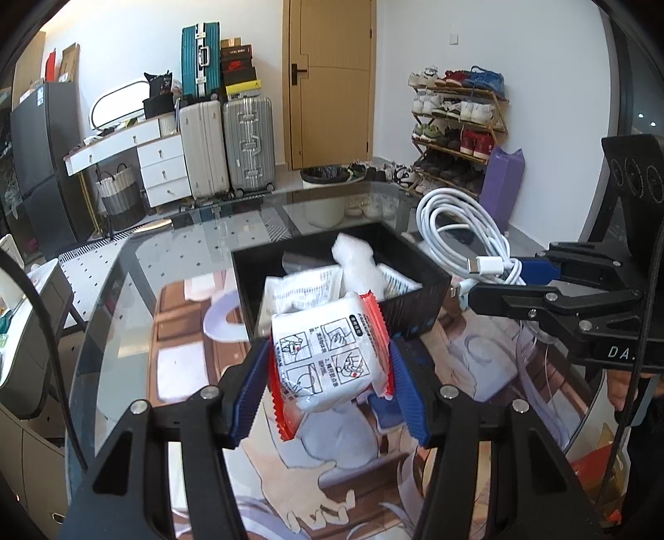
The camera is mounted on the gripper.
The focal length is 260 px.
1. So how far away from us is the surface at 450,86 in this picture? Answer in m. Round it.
1.08 metres
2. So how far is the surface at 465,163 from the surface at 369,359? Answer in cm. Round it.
178 centimetres
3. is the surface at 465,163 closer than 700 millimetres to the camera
nope
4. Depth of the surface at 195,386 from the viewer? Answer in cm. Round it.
19 centimetres
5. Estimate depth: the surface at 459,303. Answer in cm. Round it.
29 centimetres
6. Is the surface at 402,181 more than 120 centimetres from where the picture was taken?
yep
